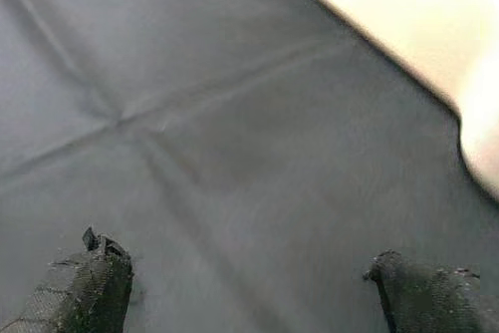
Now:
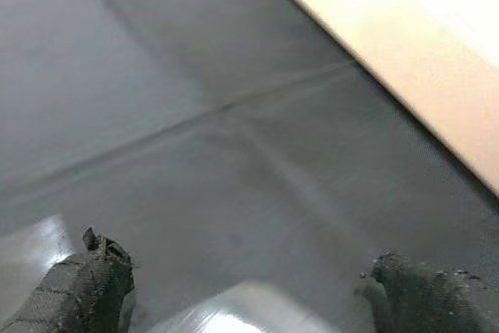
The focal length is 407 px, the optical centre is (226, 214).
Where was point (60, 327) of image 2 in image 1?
on the gripper
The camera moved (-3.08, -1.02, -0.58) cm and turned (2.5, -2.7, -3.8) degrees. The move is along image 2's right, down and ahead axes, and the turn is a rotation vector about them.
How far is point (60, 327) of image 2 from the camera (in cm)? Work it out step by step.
Match in image 1: it moves with the camera, so can't triangulate
Depth ≈ 6.6 cm
